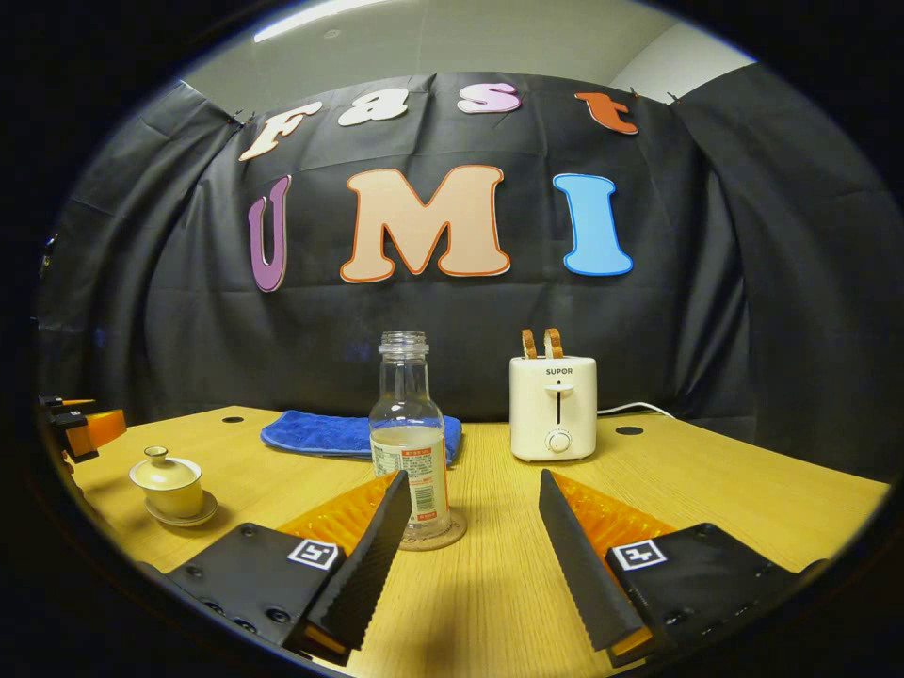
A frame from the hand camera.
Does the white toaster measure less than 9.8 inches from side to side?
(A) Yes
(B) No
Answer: (A) Yes
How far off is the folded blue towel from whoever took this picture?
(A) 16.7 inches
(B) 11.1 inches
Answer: (A) 16.7 inches
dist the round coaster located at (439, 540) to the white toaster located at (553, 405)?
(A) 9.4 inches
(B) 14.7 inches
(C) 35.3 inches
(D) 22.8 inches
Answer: (A) 9.4 inches
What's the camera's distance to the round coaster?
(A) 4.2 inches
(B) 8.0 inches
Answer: (B) 8.0 inches
